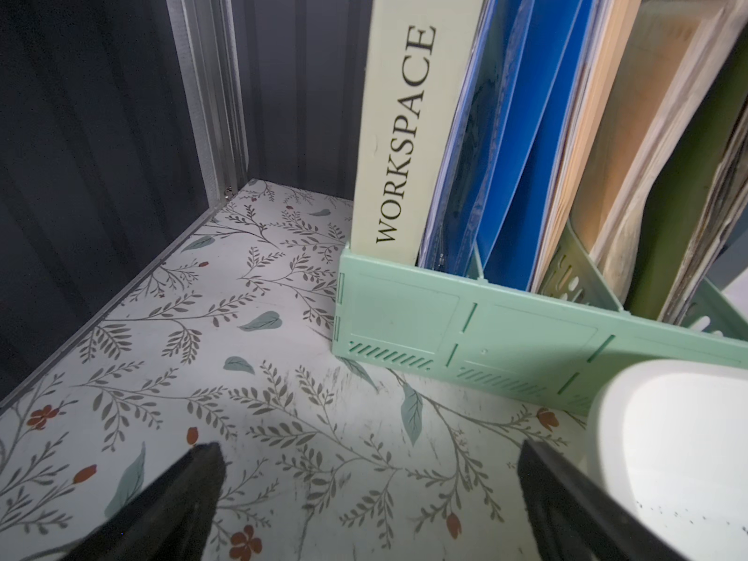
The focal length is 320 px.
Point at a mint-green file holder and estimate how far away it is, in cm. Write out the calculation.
Position in the image: (540, 349)
Edges: (556, 408), (591, 264)
Apparent size = √((591 − 556)² + (408 − 264)²) = 148 px
Actual size ≈ 9.9 cm
Distance = focal length × actual size / apparent size = 320 × 9.9 / 148 = 21.4 cm
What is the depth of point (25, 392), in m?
0.191
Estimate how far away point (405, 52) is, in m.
0.126
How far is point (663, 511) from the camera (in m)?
0.182
